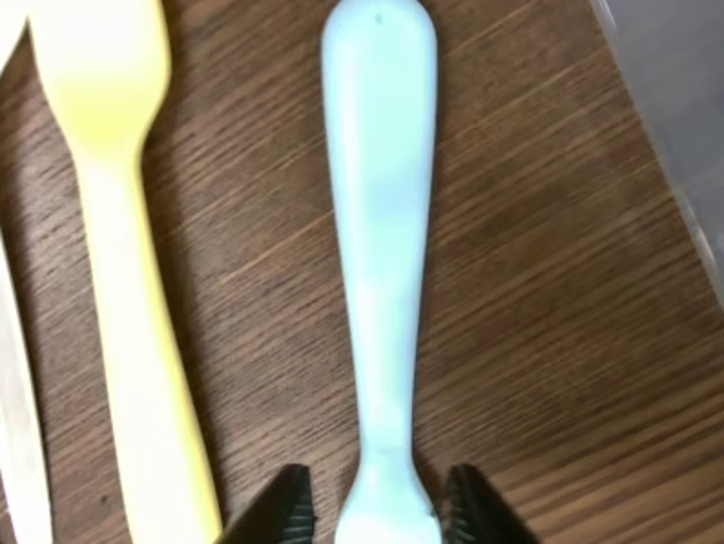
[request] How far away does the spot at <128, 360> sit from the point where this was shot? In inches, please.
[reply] about 5.0 inches
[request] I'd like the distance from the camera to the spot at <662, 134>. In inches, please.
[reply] about 4.7 inches
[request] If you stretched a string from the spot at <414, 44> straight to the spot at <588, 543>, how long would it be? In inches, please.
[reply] about 5.0 inches
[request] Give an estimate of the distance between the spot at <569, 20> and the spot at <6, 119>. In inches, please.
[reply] about 4.6 inches
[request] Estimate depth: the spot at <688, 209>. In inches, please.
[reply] about 4.9 inches
